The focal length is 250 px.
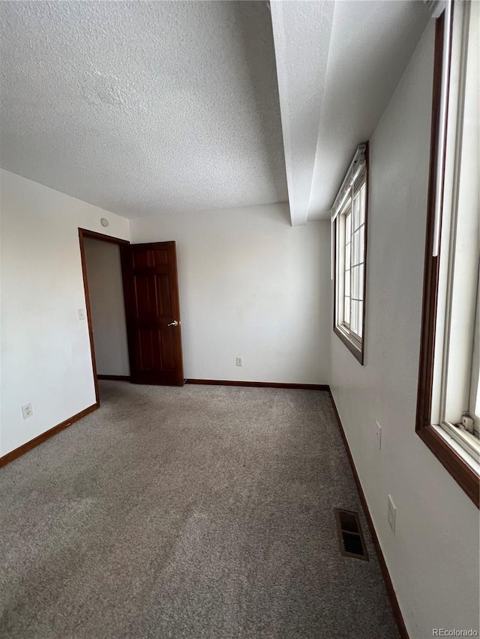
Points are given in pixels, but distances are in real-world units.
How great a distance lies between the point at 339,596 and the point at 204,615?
1.97ft

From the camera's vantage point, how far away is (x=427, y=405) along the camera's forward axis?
0.82 meters

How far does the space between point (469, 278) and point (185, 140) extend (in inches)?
73.6

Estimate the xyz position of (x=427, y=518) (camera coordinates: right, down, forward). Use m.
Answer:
(0.61, 0.64, 0.80)

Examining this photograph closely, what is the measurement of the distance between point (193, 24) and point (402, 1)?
76 cm

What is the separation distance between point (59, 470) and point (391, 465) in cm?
239

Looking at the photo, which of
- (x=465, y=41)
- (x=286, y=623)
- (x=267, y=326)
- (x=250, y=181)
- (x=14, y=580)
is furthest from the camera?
(x=267, y=326)

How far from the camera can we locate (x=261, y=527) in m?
1.43

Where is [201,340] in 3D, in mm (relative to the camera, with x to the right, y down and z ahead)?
(-571, 311, 3645)

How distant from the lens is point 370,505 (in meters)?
1.44

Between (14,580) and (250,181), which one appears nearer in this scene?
(14,580)

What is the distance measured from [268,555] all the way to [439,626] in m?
0.78

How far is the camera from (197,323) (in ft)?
11.9

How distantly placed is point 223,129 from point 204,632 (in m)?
2.64

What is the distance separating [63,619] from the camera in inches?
41.8

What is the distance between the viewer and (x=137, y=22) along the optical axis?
3.22 feet

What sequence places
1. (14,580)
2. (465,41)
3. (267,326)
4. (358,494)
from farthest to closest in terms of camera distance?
(267,326) → (358,494) → (14,580) → (465,41)

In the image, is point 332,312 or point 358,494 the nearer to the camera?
point 358,494

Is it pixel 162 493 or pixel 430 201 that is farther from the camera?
pixel 162 493

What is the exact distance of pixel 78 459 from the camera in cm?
212

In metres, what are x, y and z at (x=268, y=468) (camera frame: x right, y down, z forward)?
(0.22, 1.16, 1.92)

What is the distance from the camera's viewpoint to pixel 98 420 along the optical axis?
276 centimetres

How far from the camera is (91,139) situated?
172cm
